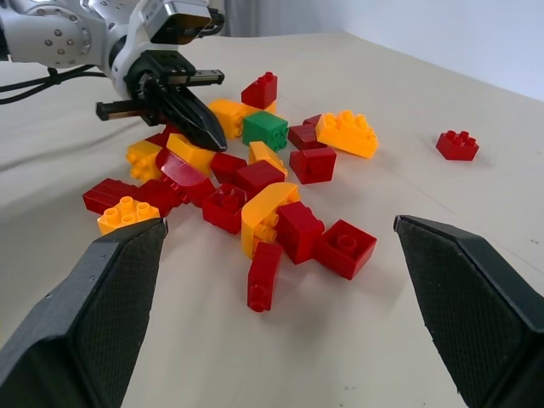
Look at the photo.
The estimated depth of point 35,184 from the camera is 29.0cm.
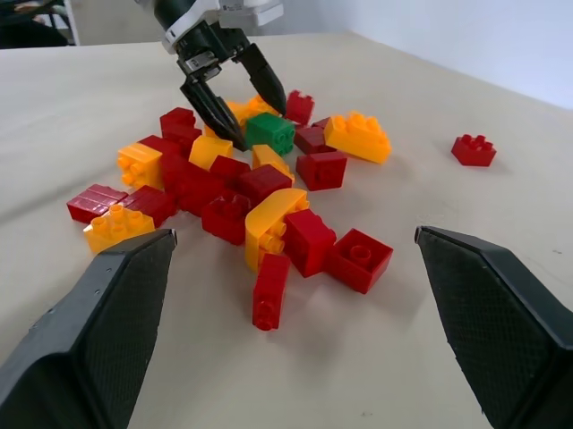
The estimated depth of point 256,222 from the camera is 22.0cm.
